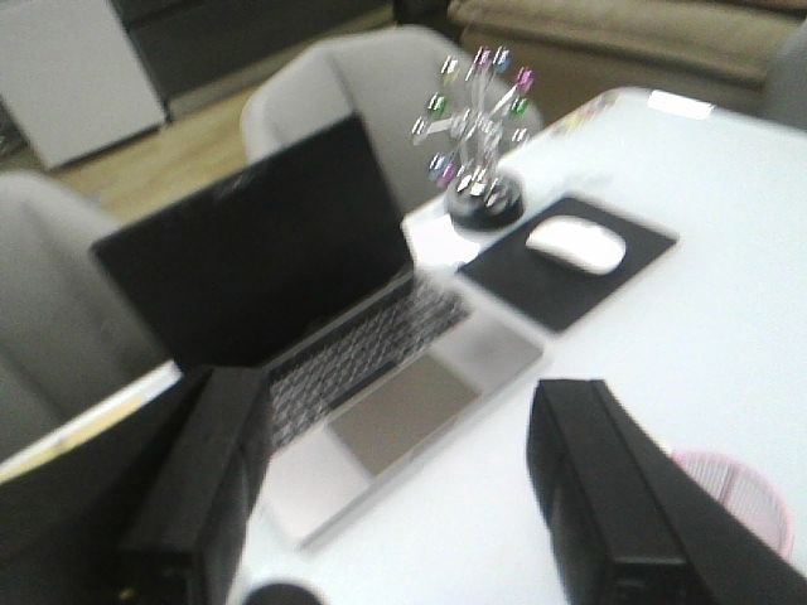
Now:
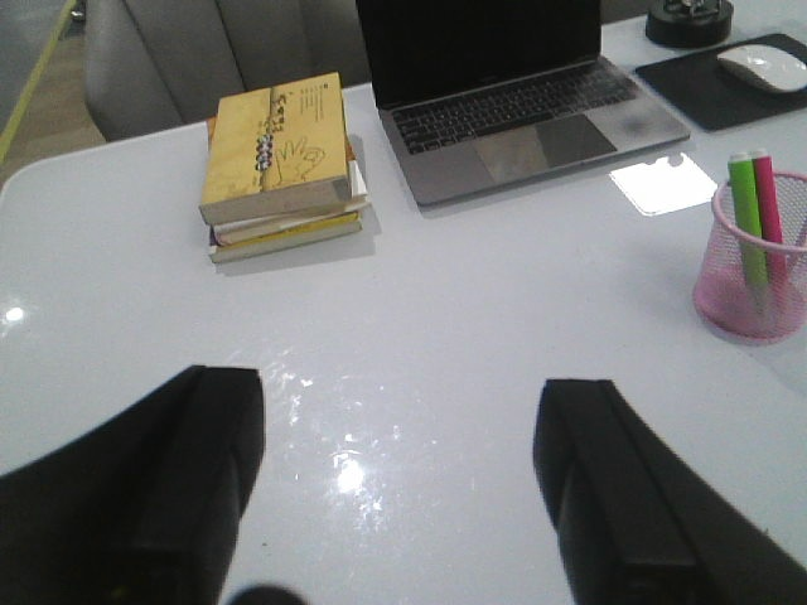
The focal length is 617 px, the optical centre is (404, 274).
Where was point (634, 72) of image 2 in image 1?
[457, 274]
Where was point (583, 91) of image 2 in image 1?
[414, 319]
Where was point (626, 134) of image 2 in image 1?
[480, 366]
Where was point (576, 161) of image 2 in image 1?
[445, 421]
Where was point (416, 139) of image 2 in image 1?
hidden
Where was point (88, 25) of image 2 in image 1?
out of view
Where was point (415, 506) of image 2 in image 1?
out of view
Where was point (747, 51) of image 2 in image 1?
[552, 229]
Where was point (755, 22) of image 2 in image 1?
[544, 183]
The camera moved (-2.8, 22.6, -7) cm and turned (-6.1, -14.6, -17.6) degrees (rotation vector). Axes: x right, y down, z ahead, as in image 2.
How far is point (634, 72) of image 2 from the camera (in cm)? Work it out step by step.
In image 1: (457, 274)
Lens distortion: small
With the camera's turn undone = (457, 274) rotated by (6.1, 14.6, 17.6) degrees = (628, 249)
Shift in y = 249 − 72 = 177 px
Pixels from centre = 249 − 274 = -25 px
Depth = (focal length × move down − pixels from centre × move ahead) ÷ shift = (617 × 22.6 − (-25) × (-7)) ÷ 177 = (13944.2 − 175) ÷ 177 = 13769.2 ÷ 177 = 77.8 cm
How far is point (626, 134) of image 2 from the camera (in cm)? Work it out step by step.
In image 1: (480, 366)
Lens distortion: small
With the camera's turn undone = (480, 366) rotated by (6.1, 14.6, 17.6) degrees = (620, 348)
Shift in y = 348 − 134 = 214 px
Pixels from centre = 348 − 274 = 74 px
Depth = (focal length × move down − pixels from centre × move ahead) ÷ shift = (617 × 22.6 − 74 × (-7)) ÷ 214 = (13944.2 − (-518)) ÷ 214 = 14462.2 ÷ 214 = 67.6 cm
